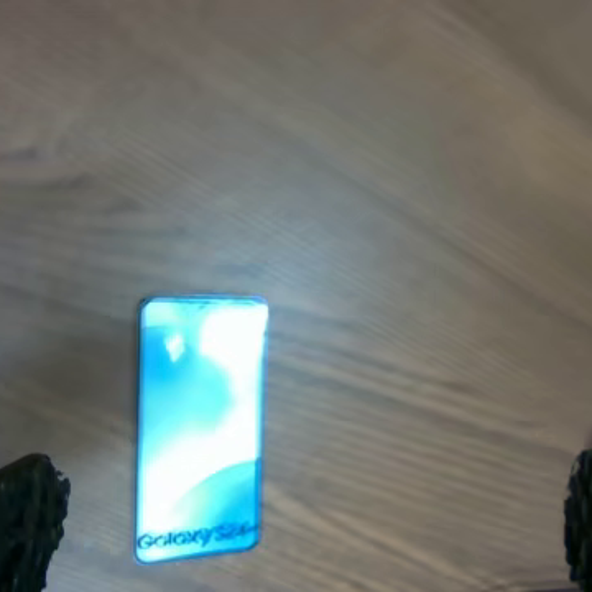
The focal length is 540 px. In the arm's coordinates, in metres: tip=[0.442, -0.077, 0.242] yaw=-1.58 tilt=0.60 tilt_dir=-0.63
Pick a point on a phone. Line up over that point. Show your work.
Phone: pixel (201, 331)
Spot straight below the gripper: (169, 361)
Offset right in the picture ≈ 0.019 m
Offset up in the picture ≈ 0.017 m
Picture right, in the arm's axes = (cos(yaw), sin(yaw)) = (cos(-1.58), sin(-1.58)) = (-0.009, -1.000)
Picture up, in the arm's axes = (-sin(yaw), cos(yaw)) = (1.000, -0.009)
Move = offset right · picture right + offset up · picture up = 0.019 · (-0.009, -1.000) + 0.017 · (1.000, -0.009) = (0.017, -0.019) m
New position = tip + move = (0.442, -0.077) + (0.017, -0.019) = (0.459, -0.096) m
Distance to move = √(0.017² + (-0.019)²) = 0.025 m
Lined up before the move (within 0.02 m)? 0.025 ≥ 0.02, so no
